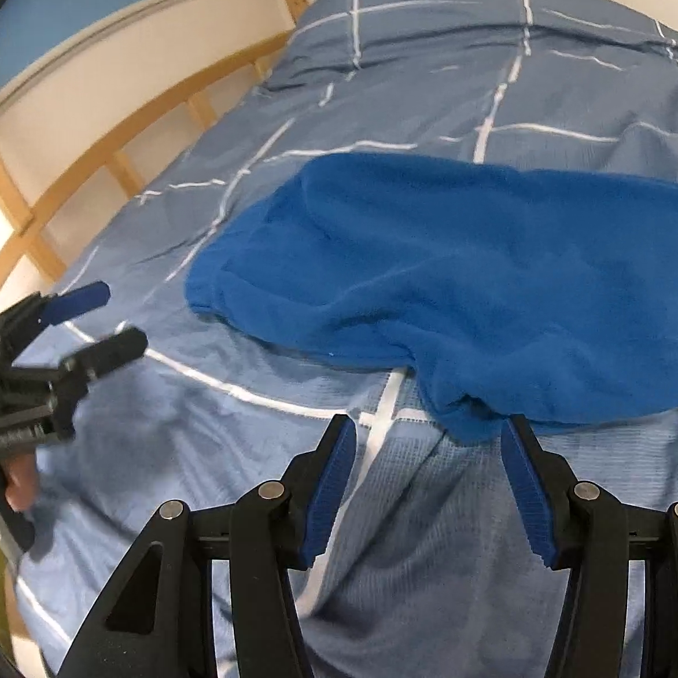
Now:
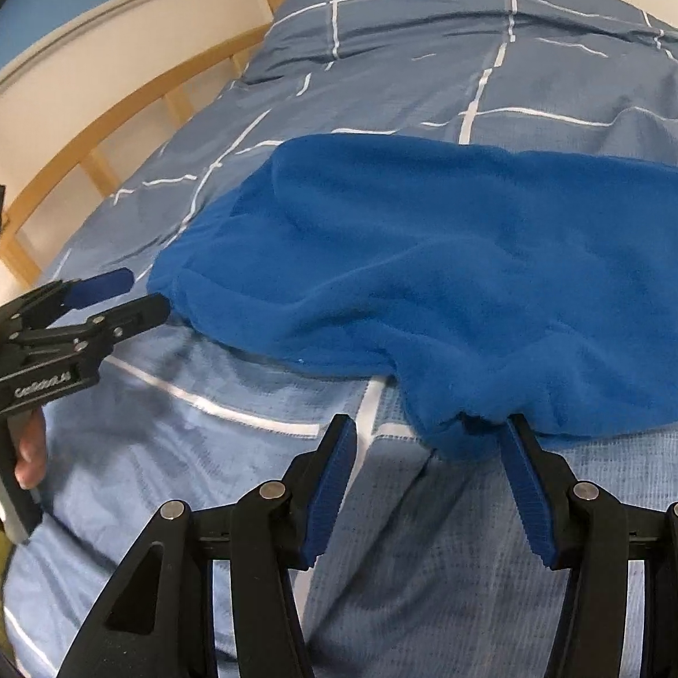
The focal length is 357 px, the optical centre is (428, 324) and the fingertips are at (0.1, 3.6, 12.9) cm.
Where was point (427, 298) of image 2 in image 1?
[440, 303]
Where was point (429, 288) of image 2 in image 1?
[442, 294]
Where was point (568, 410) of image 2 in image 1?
[560, 401]
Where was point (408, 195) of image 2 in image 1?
[427, 210]
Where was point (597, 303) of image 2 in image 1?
[590, 309]
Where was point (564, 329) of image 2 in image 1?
[558, 331]
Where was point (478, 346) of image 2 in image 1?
[484, 344]
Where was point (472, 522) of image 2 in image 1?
[474, 493]
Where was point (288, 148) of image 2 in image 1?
[317, 165]
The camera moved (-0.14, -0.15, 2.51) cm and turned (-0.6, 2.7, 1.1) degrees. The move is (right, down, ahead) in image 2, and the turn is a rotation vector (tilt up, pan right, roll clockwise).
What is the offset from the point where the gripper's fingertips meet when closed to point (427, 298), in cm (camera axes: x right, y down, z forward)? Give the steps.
In image 1: (440, 303)
Lens distortion: small
Corrected for the turn = (440, 303) rotated by (0.6, -2.7, -1.1) degrees = (423, 299)
Disparity in x = 423 − 427 = -4 px, too small to triangulate
Estimated depth ≈ 14.4 cm
Right of the camera = (x − centre x) × depth / focal length = (427 − 428) × 14.4 / 357 = 0.0 cm
Down from the camera = (y − centre y) × depth / focal length = (298 − 324) × 14.4 / 357 = -1.0 cm
From the fingertips = (right, down, depth) − fingertips = (0.0, -1.0, 14.4) − (0.1, 3.6, 12.9) = (-0.1, -4.6, 1.5) cm
Between the fingers? no
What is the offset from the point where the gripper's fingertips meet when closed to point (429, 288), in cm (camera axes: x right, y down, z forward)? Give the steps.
In image 1: (442, 294)
Lens distortion: small
Corrected for the turn = (442, 294) rotated by (0.6, -2.7, -1.1) degrees = (425, 290)
Disparity in x = 425 − 429 = -4 px, too small to triangulate
Estimated depth ≈ 14.4 cm
Right of the camera = (x − centre x) × depth / focal length = (429 − 428) × 14.4 / 357 = 0.0 cm
Down from the camera = (y − centre y) × depth / focal length = (288 − 324) × 14.4 / 357 = -1.5 cm
From the fingertips = (right, down, depth) − fingertips = (0.0, -1.5, 14.4) − (0.1, 3.6, 12.9) = (-0.1, -5.1, 1.5) cm
Between the fingers? no
